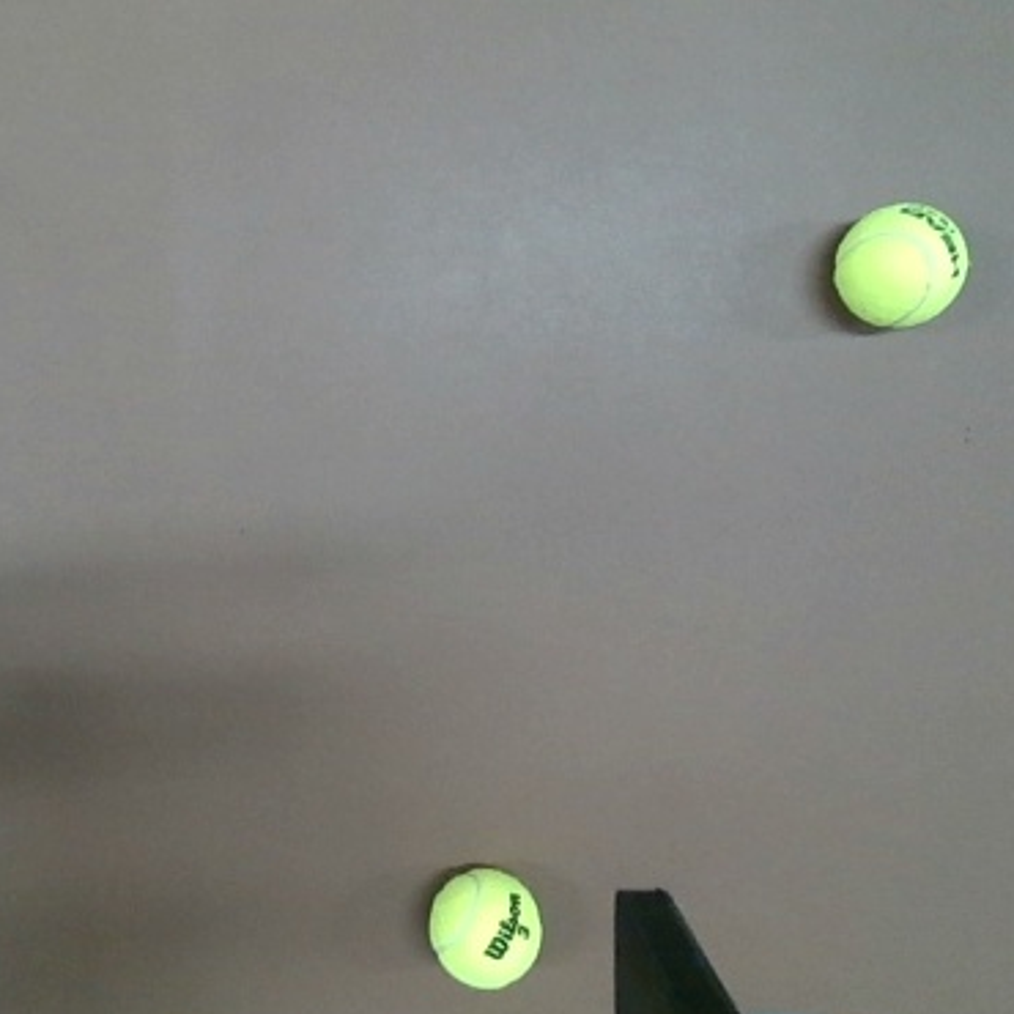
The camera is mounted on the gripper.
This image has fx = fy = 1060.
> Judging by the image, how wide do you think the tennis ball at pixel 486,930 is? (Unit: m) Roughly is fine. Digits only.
0.07
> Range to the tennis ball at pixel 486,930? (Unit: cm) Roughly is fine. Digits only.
62
